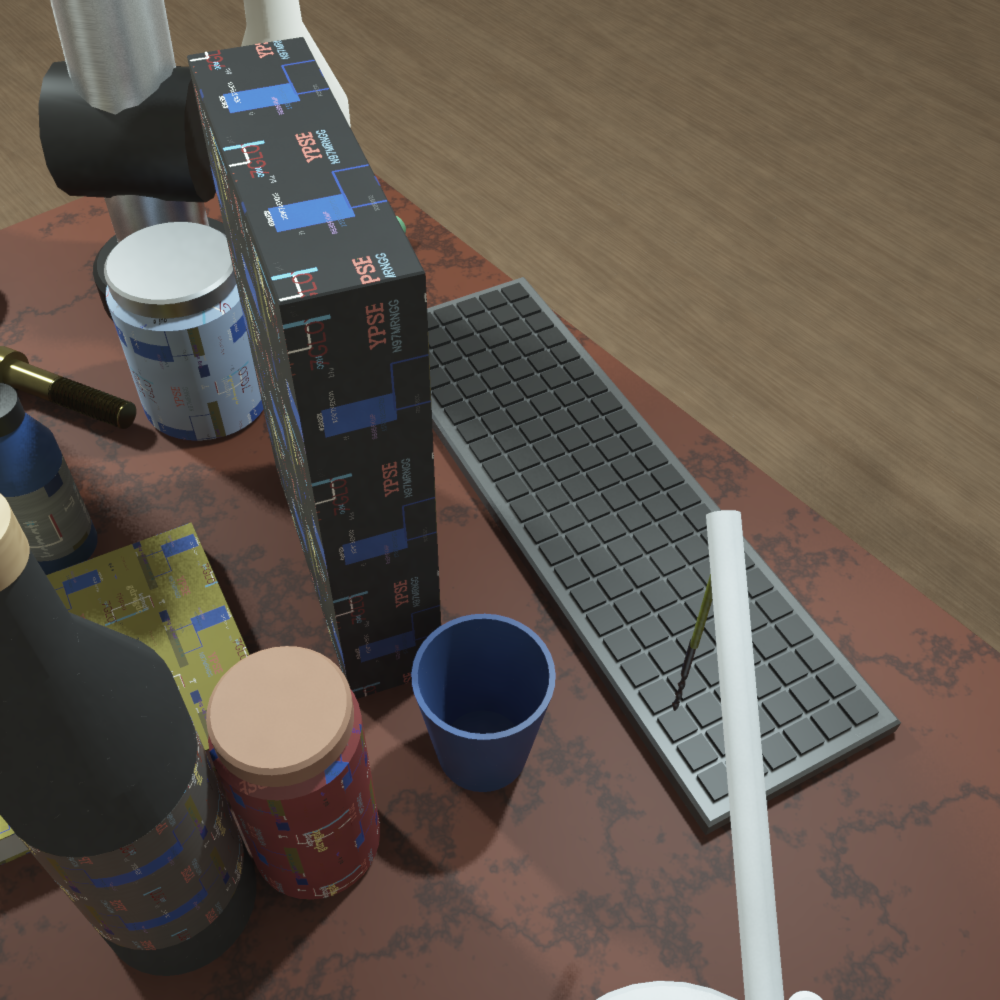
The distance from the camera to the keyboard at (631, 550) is 0.66 m.
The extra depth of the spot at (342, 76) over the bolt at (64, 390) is 1.77 m.
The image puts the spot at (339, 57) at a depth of 2.56 m.
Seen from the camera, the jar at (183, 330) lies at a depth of 0.65 m.
